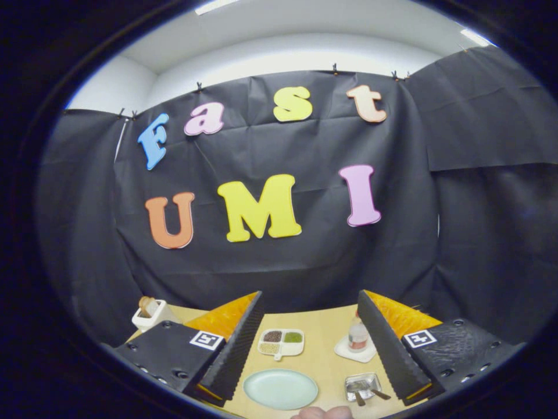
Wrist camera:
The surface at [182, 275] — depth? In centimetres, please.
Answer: 76.8 cm
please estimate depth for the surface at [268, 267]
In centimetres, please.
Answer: 76.2 cm
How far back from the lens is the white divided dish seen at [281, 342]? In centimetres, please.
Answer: 47.4 cm
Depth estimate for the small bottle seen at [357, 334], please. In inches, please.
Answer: 13.5 in
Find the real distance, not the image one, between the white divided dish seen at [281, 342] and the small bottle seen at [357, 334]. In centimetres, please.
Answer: 27.5 cm
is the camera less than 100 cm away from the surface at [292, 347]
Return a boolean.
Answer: true
